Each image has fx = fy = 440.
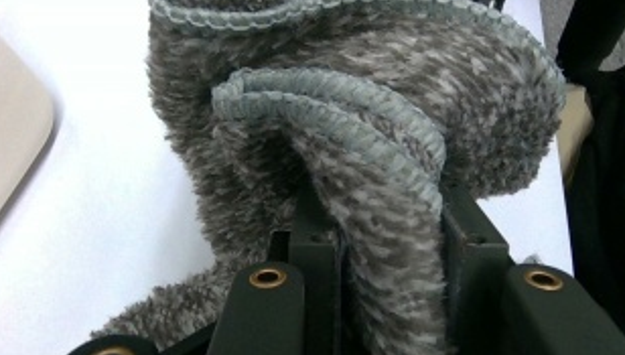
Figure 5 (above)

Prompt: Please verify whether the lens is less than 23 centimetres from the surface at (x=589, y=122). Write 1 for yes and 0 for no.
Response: 0

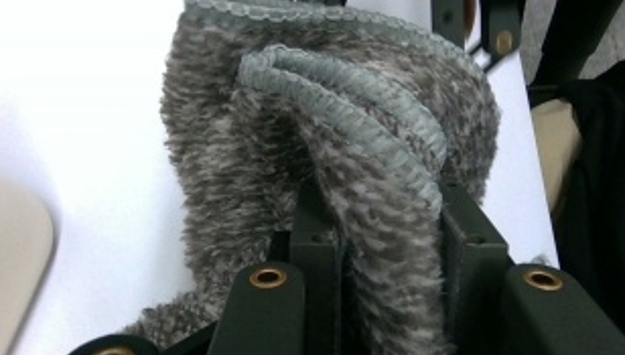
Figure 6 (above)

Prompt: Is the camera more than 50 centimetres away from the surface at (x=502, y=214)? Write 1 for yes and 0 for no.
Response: 0

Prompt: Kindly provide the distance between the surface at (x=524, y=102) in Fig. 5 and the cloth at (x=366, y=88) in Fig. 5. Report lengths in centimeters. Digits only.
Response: 3.5

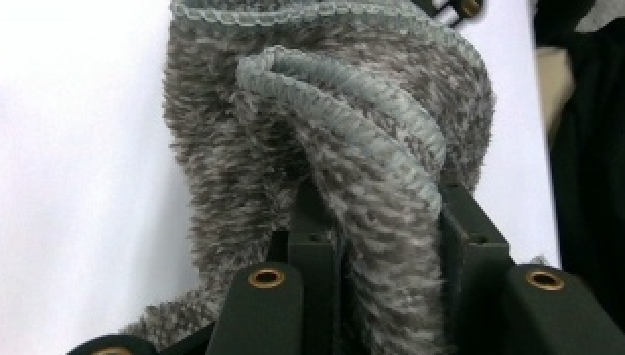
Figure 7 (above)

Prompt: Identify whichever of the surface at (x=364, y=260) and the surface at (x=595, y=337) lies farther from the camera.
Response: surface at (x=364, y=260)

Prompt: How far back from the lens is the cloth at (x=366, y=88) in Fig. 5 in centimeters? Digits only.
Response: 8.0

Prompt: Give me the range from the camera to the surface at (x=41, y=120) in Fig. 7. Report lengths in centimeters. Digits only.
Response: 22.5

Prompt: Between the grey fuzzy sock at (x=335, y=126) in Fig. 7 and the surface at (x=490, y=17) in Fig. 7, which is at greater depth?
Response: surface at (x=490, y=17) in Fig. 7

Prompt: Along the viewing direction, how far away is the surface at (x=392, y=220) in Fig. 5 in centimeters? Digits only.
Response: 7.8

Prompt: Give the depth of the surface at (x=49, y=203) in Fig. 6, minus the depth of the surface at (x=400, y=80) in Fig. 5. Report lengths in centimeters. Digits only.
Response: 18.7

